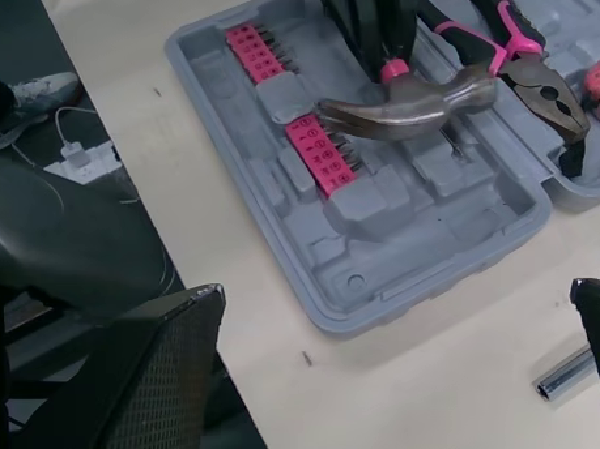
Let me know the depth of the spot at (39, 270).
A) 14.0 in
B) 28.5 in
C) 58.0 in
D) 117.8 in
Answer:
A) 14.0 in
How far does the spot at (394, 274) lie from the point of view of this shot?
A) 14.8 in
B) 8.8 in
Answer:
B) 8.8 in
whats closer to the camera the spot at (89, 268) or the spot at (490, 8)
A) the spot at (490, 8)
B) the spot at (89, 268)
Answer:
A) the spot at (490, 8)
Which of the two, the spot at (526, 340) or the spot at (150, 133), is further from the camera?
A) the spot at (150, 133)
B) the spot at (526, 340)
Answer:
A) the spot at (150, 133)
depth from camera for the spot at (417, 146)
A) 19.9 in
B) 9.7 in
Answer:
B) 9.7 in
